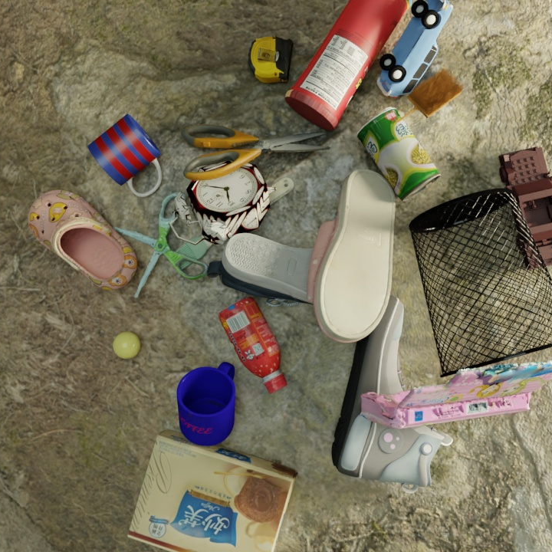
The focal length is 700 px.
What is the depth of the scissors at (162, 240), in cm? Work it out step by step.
Edges: (177, 193), (136, 298)
Physical size across the line of sight ≈ 16.8 cm
Size in the image = sqrt((177 - 136)^2 + (298 - 193)^2) = 113 px
Distance from the camera = focal length * physical size / size in the image = 700 * 16.8 / 113 = 104.1 cm
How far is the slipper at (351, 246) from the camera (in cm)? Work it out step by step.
Edges: (378, 173), (339, 342)
Physical size across the line of sight ≈ 23.9 cm
Size in the image = sqrt((378 - 339)^2 + (342 - 173)^2) = 173 px
Distance from the camera = focal length * physical size / size in the image = 700 * 23.9 / 173 = 96.7 cm
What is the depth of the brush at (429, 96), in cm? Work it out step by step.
Edges: (402, 117), (455, 77)
Physical size across the line of sight ≈ 9.3 cm
Size in the image = sqrt((455 - 402)^2 + (117 - 77)^2) = 66 px
Distance from the camera = focal length * physical size / size in the image = 700 * 9.3 / 66 = 98.6 cm
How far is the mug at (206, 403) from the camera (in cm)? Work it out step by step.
Edges: (206, 366), (206, 445)
Physical size across the line of sight ≈ 11.2 cm
Size in the image = 445 - 366 = 79 px
Distance from the camera = focal length * physical size / size in the image = 700 * 11.2 / 79 = 99.2 cm
